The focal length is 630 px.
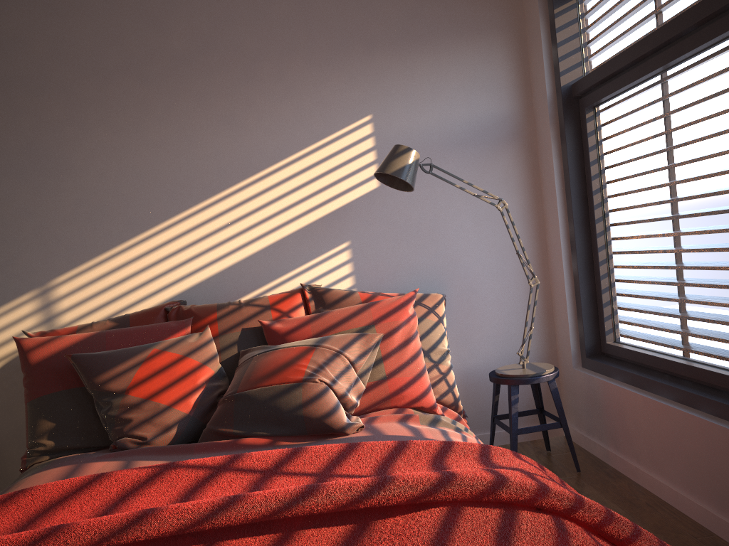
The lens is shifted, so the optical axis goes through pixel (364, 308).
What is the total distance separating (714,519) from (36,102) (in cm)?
350

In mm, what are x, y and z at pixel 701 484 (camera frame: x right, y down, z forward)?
(1241, 652, 2321)

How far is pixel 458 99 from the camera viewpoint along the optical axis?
3.35 m

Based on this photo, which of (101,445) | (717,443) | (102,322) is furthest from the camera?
(102,322)

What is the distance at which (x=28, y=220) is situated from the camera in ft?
10.4

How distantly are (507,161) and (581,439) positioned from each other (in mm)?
1526

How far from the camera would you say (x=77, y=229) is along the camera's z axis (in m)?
3.20

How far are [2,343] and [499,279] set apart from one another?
261 cm

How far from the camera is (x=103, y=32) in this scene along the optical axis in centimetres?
314

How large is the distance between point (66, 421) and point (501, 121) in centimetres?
257

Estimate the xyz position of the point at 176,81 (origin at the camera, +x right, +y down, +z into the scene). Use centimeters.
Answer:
(-95, -115, 320)

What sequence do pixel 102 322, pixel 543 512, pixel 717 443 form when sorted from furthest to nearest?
pixel 102 322
pixel 717 443
pixel 543 512

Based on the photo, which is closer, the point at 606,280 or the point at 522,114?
the point at 606,280

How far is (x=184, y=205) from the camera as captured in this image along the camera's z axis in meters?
3.24

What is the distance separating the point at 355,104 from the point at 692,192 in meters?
1.69

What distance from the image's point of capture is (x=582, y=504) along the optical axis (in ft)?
4.75

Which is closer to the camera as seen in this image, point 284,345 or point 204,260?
point 284,345

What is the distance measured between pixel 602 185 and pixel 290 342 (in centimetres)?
171

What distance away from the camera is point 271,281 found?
3316 mm

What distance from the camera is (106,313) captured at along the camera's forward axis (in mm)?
3241

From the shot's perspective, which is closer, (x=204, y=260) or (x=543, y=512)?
(x=543, y=512)

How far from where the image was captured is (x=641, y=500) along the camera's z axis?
102 inches

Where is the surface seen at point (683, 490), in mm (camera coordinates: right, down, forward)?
(1237, 711, 2442)
